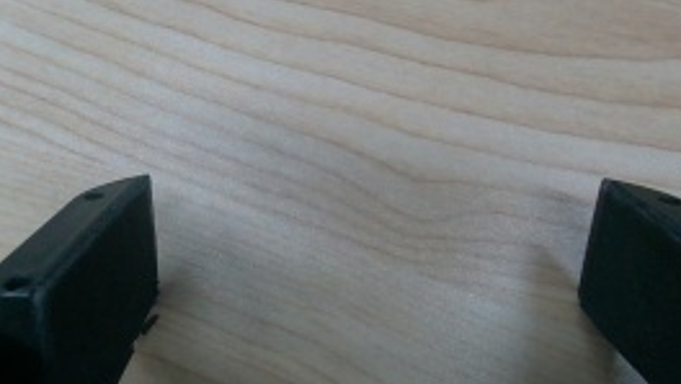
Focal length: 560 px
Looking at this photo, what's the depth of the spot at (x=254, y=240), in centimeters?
Around 10.7 centimeters.
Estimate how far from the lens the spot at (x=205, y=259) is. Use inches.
Around 4.1 inches.
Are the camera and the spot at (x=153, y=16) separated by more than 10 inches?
No.
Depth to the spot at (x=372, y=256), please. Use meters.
Around 0.106 meters.
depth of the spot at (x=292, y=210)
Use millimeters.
Around 110 millimeters.
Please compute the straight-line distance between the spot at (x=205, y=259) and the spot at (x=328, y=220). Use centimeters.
Around 2.5 centimeters.
